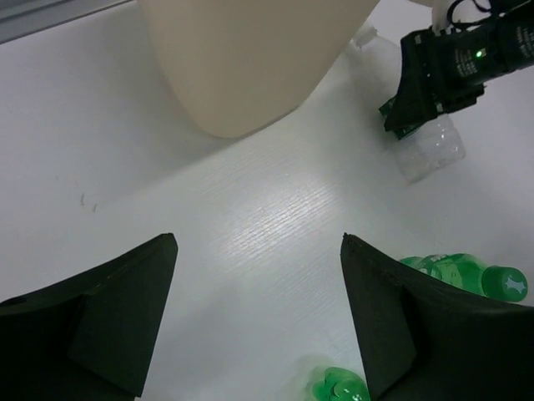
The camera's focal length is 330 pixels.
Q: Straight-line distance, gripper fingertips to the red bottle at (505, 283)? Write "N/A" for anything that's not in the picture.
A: N/A
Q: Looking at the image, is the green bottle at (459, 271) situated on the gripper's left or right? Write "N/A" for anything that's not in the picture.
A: Right
